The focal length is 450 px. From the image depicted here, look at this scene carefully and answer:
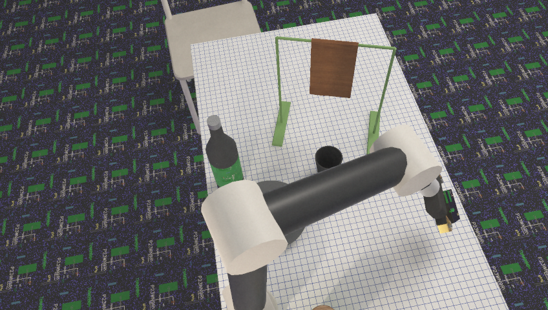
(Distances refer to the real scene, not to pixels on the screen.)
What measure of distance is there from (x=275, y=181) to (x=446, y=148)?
1.375m

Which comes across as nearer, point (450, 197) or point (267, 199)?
point (267, 199)

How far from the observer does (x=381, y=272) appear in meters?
1.104

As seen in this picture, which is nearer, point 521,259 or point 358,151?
point 358,151

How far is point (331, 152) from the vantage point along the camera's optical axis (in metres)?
1.213

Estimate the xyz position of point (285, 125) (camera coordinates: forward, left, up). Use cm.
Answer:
(133.3, -3.4, 8.7)

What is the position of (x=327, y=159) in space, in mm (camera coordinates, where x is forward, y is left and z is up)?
(1242, -149, -13)

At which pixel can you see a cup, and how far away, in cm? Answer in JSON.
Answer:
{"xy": [327, 157], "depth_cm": 123.5}

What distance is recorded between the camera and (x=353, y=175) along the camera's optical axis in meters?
0.726

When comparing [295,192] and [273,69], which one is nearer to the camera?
[295,192]

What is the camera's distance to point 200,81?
1.456 meters

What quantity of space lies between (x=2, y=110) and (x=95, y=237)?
41.09 inches

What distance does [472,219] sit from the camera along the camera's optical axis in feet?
6.804

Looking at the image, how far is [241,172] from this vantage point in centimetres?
118.6

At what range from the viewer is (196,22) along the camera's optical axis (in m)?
2.186

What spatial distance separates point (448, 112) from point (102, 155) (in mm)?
1849

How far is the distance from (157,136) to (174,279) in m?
0.794

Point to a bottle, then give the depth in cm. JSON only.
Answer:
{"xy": [222, 154], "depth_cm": 106.5}

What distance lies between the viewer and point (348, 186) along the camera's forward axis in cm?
71.4
